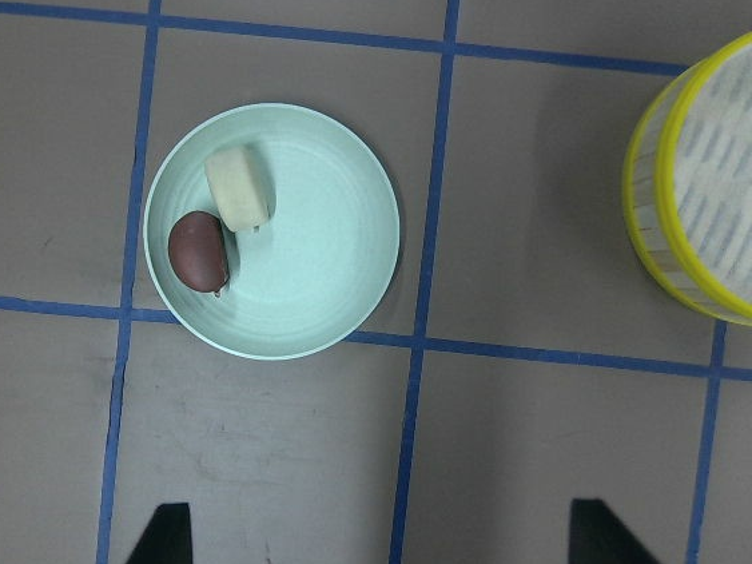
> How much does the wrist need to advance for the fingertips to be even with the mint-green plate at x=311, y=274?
14 inches
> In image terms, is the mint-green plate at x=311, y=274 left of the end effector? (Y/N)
Y
